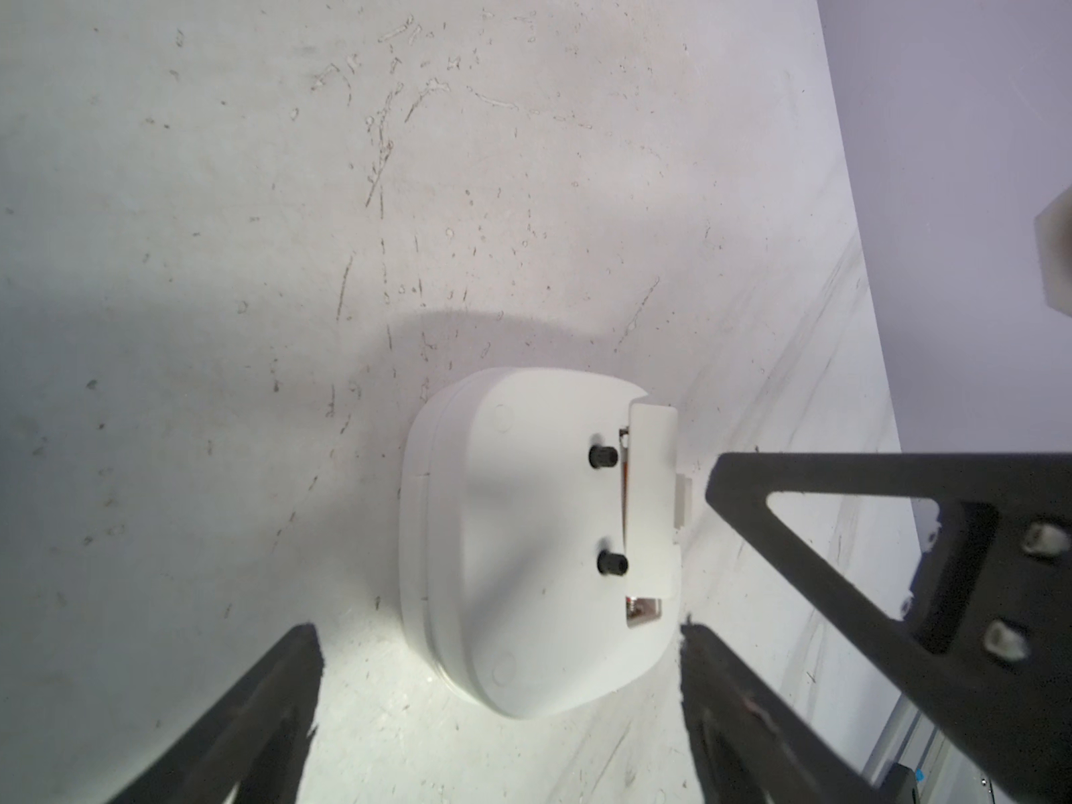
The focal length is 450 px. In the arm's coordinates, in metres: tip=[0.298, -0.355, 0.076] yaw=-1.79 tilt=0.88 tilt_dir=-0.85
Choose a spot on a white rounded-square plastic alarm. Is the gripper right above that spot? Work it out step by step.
White rounded-square plastic alarm: pixel (544, 495)
Going straight down, the gripper lands at: (463, 631)
Gap right in the image ≈ 0.023 m
Gap up in the image ≈ 0.031 m
Image right, in the arm's axes = (cos(yaw), sin(yaw)) = (cos(-1.79), sin(-1.79)) = (-0.217, -0.976)
Image up, in the arm's axes = (-sin(yaw), cos(yaw)) = (0.976, -0.217)
Move = gap right × image right + gap up × image up = 0.023 × (-0.217, -0.976) + 0.031 × (0.976, -0.217) = (0.025, -0.029) m
Goal = tip + move = (0.298, -0.355) + (0.025, -0.029) = (0.323, -0.384) m
Length of the move = √(0.025² + (-0.029)²) = 0.038 m
Lined up (within 0.02 m)? 0.038 ≥ 0.02, so no
